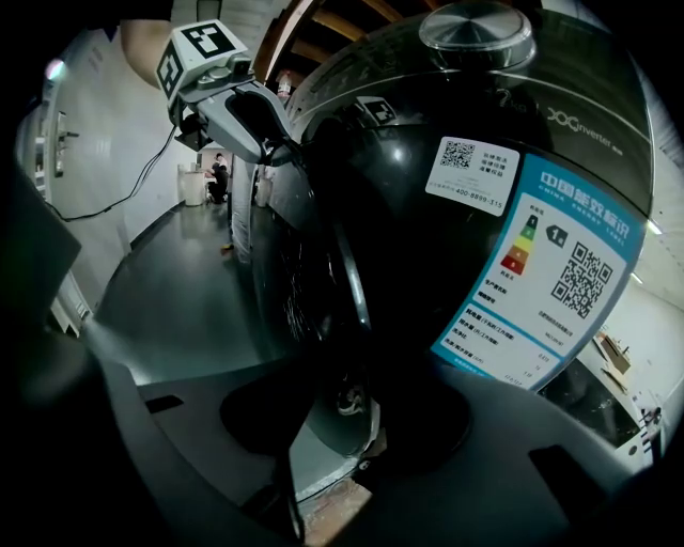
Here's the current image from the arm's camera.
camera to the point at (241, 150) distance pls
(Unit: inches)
5.1 in or so.

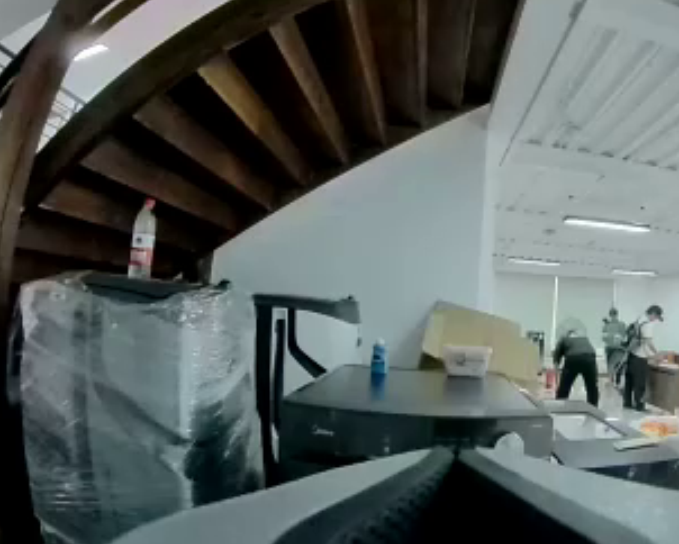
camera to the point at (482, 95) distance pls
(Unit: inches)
81.8 in or so.

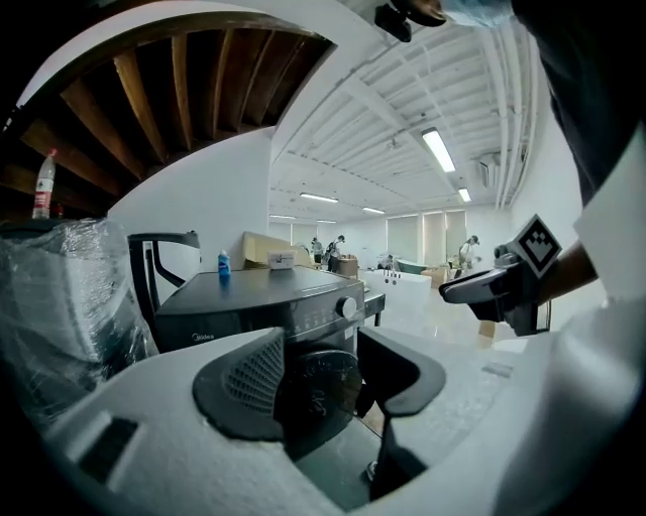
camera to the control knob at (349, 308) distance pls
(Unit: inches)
17.7 in or so.

